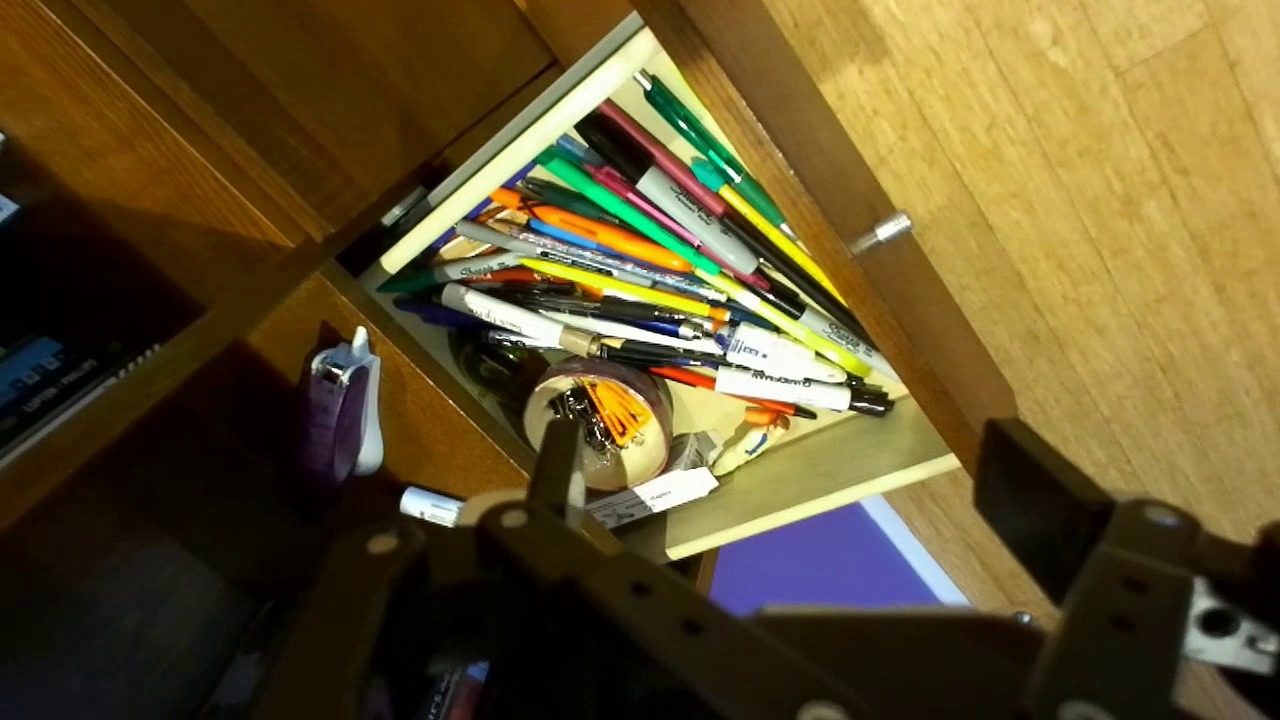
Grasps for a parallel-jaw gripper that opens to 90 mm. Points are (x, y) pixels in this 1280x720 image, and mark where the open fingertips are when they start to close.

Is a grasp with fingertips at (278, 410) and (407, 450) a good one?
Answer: Yes

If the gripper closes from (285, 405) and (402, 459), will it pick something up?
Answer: Yes

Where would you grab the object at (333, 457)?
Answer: [[281, 419], [406, 467]]

